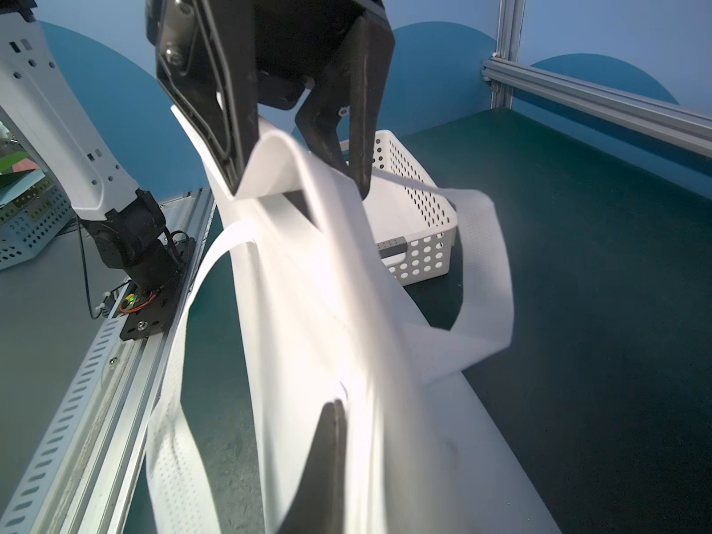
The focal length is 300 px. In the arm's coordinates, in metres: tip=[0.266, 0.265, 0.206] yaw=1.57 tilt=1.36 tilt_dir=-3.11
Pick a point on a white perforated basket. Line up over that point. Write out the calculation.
White perforated basket: at (411, 217)
Going straight down, the gripper lands at: (351, 425)
Error right in the picture: about 0.084 m
Error up in the picture: about 0.363 m
Picture right, in the arm's axes = (cos(yaw), sin(yaw)) = (cos(1.57), sin(1.57)) = (0.001, 1.000)
Picture up, in the arm's axes = (-sin(yaw), cos(yaw)) = (-1.000, 0.001)
Move = error right * picture right + error up * picture up = 0.084 * (0.001, 1.000) + 0.363 * (-1.000, 0.001) = (-0.363, 0.084) m
New position = tip + move = (0.266, 0.265) + (-0.363, 0.084) = (-0.097, 0.349) m
Distance to move = sqrt((-0.363)^2 + 0.084^2) = 0.373 m
Lined up before moving (within 0.02 m)? 0.373 >= 0.02, so no
